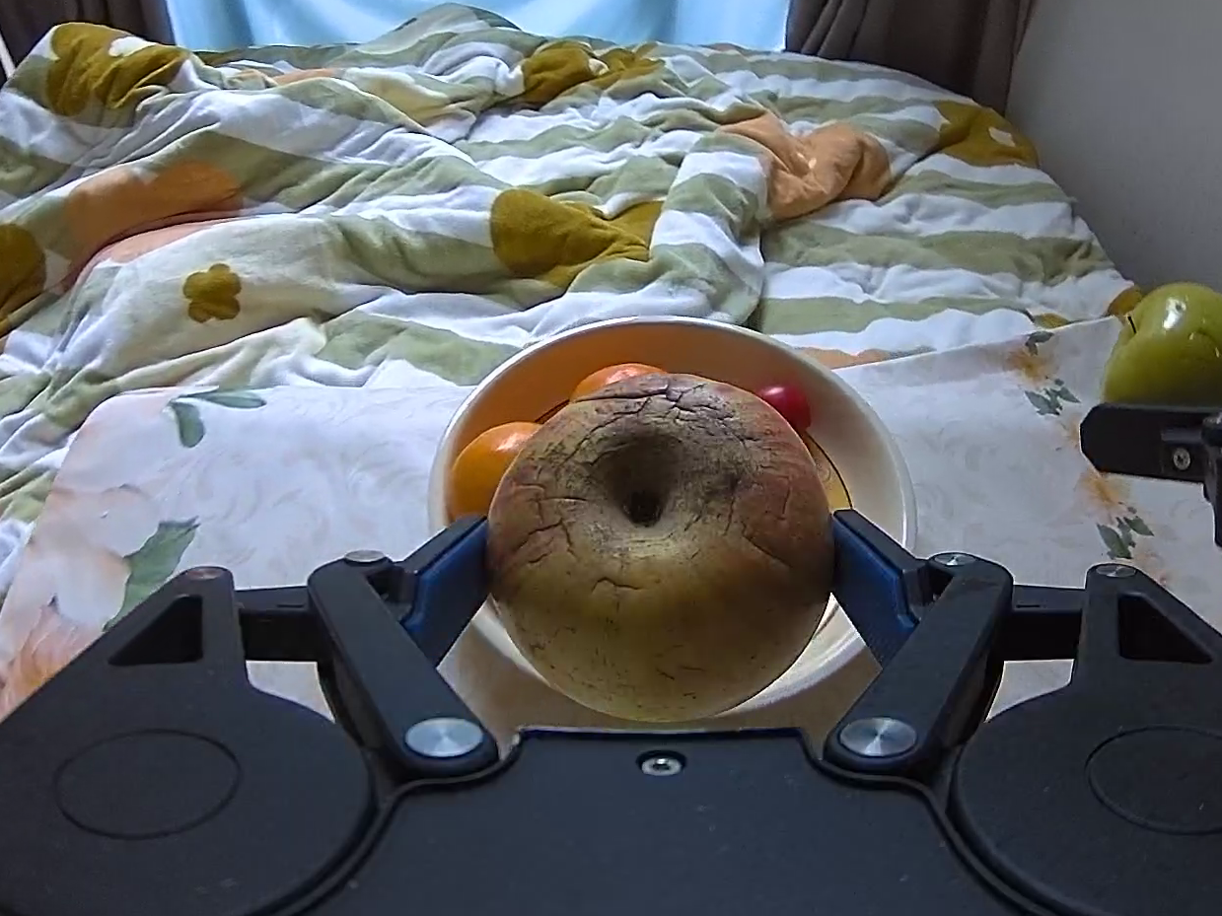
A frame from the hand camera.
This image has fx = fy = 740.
(1) Would you mind estimating how wide the brownish apple located at <658, 553> is?
1. 113 millimeters 2. 60 millimeters
Solution: 2. 60 millimeters
(2) the brownish apple located at <658, 553> or the bowl nearer to camera
1. the bowl 2. the brownish apple
Solution: 2. the brownish apple
(3) Roughly how far is the green apple located at <1189, 348> from the brownish apple located at <658, 553> in the actual scene?
1. 218 millimeters 2. 142 millimeters
Solution: 2. 142 millimeters
